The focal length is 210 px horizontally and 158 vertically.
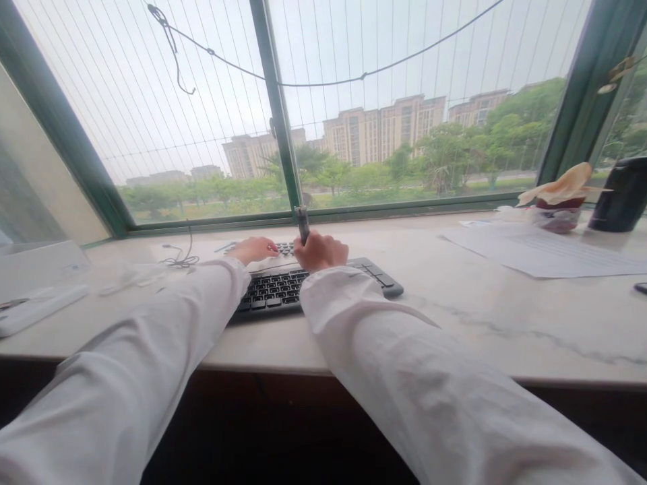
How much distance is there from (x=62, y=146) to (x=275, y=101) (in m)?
0.938

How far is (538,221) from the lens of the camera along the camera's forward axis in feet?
1.978

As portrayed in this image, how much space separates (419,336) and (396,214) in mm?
777

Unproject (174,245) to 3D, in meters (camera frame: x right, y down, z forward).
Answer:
(-0.596, 0.018, 0.770)

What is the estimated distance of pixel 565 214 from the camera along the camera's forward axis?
1.833 feet

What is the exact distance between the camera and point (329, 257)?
1.130 ft

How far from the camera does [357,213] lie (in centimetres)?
91.0

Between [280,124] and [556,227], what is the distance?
88.1 centimetres

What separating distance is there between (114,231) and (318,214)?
3.496ft

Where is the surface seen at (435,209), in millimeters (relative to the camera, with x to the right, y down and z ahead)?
(420, -169, 853)

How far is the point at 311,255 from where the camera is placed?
349 millimetres

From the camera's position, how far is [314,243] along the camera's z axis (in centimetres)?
35.5

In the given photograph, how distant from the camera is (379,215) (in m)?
0.898

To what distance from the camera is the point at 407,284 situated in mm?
365

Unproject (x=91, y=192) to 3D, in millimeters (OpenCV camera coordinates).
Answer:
(-1080, -309, 848)

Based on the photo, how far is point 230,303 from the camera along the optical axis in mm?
275
